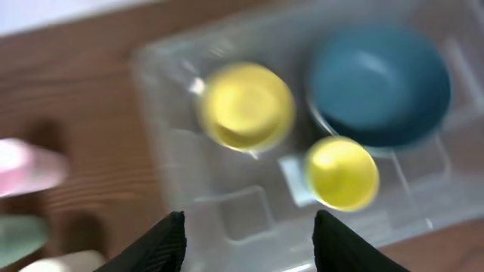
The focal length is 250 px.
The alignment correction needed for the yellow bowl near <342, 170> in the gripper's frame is 4.7 in to the right and 3.8 in down.
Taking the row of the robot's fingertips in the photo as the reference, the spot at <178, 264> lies below it.
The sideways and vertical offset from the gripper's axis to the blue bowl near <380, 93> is 7.8 in to the right and 1.1 in down.
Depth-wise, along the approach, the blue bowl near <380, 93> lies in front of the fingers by 10.9 in.
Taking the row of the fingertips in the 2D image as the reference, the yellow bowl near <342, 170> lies above it.
